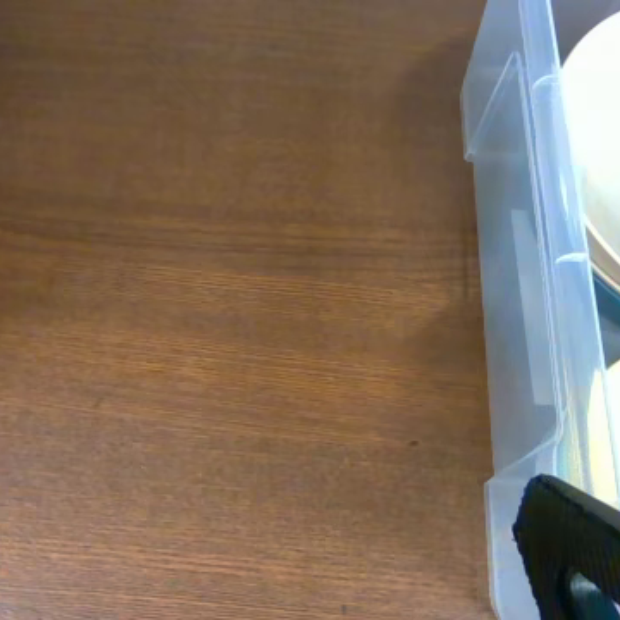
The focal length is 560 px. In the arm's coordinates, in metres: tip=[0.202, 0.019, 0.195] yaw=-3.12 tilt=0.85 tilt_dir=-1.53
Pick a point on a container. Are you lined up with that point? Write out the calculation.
Container: pixel (545, 350)
Spot straight below the gripper: (265, 533)
Error right in the picture ≈ 0.105 m
Error up in the picture ≈ 0.062 m
Picture right, in the arm's axes = (cos(yaw), sin(yaw)) = (cos(-3.12), sin(-3.12)) = (-1.000, -0.022)
Picture up, in the arm's axes = (-sin(yaw), cos(yaw)) = (0.022, -1.000)
Move = error right · picture right + error up · picture up = 0.105 · (-1.000, -0.022) + 0.062 · (0.022, -1.000) = (-0.104, -0.064) m
Target = tip + move = (0.202, 0.019) + (-0.104, -0.064) = (0.098, -0.045) m
Distance to move = √((-0.104)² + (-0.064)²) = 0.122 m
Lined up (within 0.02 m)? 0.122 ≥ 0.02, so no
